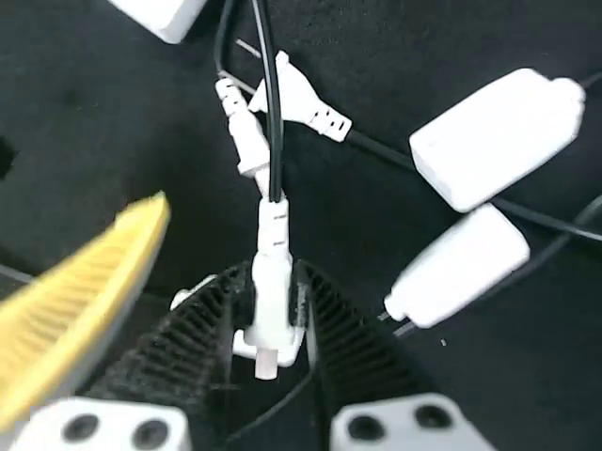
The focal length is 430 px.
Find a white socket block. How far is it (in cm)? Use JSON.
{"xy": [167, 19], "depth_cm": 14.7}
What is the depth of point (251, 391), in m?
0.20
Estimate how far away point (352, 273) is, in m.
0.19
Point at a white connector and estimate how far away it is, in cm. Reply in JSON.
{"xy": [302, 105], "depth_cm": 16.2}
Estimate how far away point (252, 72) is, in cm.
16.9
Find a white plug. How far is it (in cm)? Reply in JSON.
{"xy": [483, 248], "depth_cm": 14.7}
